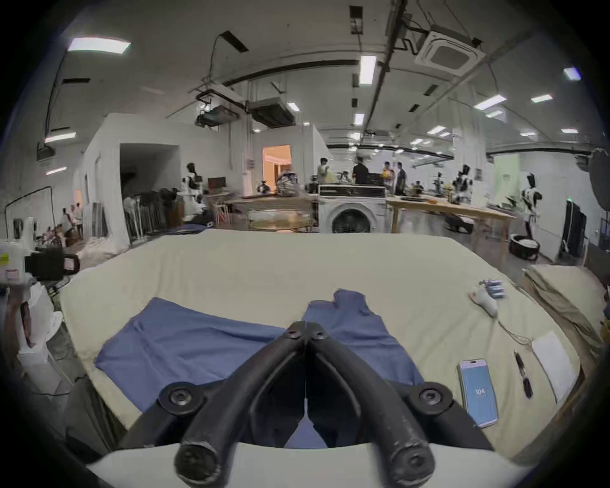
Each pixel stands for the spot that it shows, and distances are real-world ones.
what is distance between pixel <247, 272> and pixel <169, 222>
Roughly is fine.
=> It comes to 5.0 metres.
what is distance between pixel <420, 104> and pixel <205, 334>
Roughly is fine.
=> It comes to 10.5 metres.
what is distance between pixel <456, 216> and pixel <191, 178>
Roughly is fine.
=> It comes to 6.0 metres.
